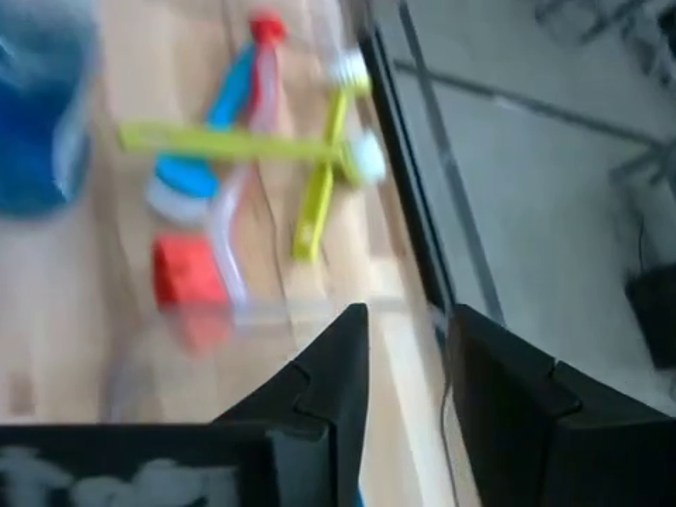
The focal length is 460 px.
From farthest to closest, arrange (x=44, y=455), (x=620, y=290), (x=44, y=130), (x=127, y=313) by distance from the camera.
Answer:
(x=620, y=290), (x=127, y=313), (x=44, y=130), (x=44, y=455)

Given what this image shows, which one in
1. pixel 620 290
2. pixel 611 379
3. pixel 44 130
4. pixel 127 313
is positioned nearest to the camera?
pixel 44 130

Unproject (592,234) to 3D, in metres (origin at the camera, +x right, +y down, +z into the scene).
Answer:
(1.273, -0.095, 2.193)

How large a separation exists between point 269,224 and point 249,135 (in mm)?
64

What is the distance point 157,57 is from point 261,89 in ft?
0.246

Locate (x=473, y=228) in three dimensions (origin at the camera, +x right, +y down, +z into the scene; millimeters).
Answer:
(534, -96, 1763)

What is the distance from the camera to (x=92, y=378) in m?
0.251

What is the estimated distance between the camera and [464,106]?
2.001m

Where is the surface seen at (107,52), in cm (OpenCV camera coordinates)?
(-15.4, -13.5, 32.1)

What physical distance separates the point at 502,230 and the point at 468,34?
108.2 cm

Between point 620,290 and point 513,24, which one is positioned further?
point 513,24

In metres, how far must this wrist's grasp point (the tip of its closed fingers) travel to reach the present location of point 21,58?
0.166

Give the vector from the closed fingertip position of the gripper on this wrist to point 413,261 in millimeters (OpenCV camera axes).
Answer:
(47, -12, 289)

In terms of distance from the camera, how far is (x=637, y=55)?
136.12 inches

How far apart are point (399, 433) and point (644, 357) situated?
2244 mm

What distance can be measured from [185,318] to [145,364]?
0.119 ft

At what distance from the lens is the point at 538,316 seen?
5.798ft

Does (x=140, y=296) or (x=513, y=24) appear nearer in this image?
(x=140, y=296)

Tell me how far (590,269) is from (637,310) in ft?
1.089

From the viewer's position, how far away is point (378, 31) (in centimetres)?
45.0

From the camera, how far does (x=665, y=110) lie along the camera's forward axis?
3358mm

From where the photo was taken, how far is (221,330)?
0.875 ft

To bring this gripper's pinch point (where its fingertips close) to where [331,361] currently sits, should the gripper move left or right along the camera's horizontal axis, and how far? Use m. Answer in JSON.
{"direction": "left", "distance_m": 0.021}

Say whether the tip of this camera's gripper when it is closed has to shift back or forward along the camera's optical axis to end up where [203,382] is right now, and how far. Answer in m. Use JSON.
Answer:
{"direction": "forward", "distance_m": 0.169}

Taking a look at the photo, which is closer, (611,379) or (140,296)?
(140,296)

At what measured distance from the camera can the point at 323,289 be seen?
0.342m

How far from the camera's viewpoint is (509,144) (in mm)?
2085
